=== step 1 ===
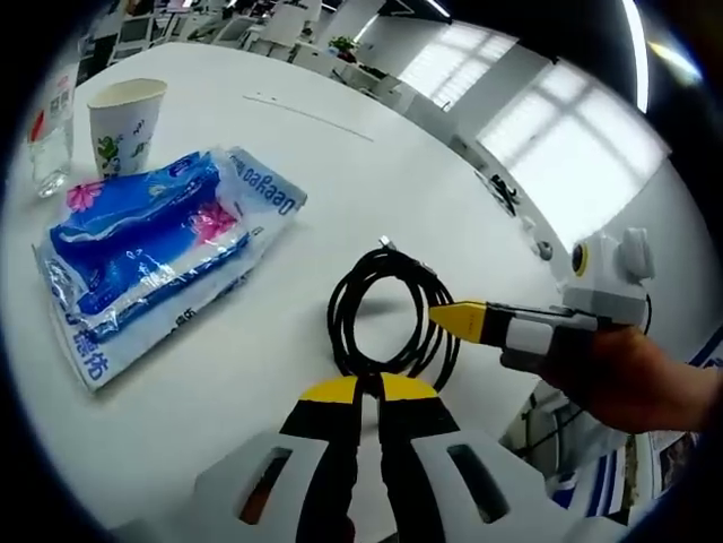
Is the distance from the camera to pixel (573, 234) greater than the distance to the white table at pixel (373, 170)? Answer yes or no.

yes

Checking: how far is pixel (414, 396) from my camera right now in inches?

3.3 in

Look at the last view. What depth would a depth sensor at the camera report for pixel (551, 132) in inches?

65.3 in

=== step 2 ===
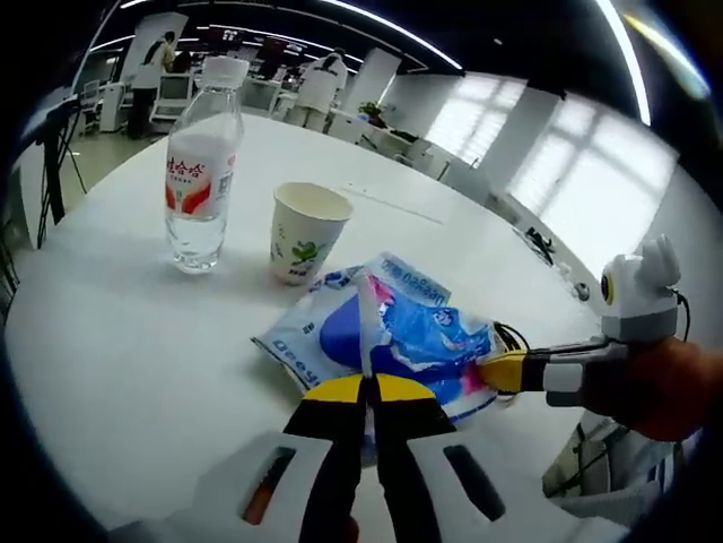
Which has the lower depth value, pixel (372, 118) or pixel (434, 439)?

pixel (434, 439)

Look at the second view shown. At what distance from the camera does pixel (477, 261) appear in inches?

20.6 in

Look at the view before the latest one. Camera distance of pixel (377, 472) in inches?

4.7 in

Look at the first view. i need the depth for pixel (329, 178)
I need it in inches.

11.2 in

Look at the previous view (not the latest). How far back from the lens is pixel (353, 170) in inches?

13.1 in

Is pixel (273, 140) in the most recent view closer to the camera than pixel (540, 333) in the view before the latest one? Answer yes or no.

no

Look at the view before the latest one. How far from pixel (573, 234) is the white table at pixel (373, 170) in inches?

91.6 in

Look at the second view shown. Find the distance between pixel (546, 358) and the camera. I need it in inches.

5.2 in

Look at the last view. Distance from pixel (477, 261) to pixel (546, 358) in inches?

16.5 in

